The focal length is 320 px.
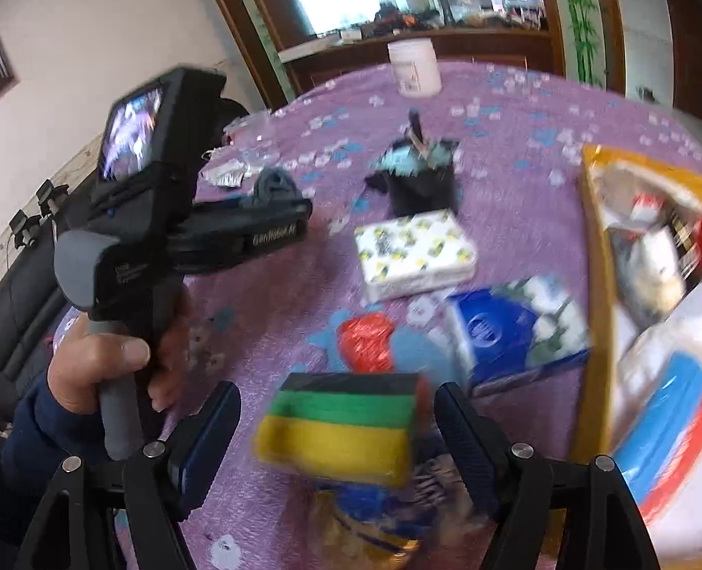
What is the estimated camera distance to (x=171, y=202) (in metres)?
0.12

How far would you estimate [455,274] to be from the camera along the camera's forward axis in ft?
0.63

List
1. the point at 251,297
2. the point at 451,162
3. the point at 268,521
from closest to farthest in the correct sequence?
the point at 268,521 → the point at 451,162 → the point at 251,297

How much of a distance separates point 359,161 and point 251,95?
67.18 inches

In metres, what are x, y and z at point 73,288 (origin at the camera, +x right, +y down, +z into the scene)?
(-0.113, 0.000, 0.091)

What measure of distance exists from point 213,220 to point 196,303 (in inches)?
6.22

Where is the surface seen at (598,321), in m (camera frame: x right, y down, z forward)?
(0.132, 0.017, 0.128)

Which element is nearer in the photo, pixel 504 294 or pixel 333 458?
pixel 333 458

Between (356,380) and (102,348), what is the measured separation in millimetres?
117

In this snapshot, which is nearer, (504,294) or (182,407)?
(504,294)

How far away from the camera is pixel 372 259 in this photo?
0.20 m

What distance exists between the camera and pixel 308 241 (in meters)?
0.28

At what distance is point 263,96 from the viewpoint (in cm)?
153.2

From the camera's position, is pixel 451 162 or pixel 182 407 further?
pixel 451 162

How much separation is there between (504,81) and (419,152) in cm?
47.9

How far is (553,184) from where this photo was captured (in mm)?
241

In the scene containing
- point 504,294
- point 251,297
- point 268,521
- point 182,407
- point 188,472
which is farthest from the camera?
point 251,297

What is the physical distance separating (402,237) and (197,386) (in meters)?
0.18

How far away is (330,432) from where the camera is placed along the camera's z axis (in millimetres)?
108

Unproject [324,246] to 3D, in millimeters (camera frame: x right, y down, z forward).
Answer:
(-22, -32, 264)

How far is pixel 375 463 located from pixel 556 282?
13.5 cm

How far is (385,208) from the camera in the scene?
0.907ft

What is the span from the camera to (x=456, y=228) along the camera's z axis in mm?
202
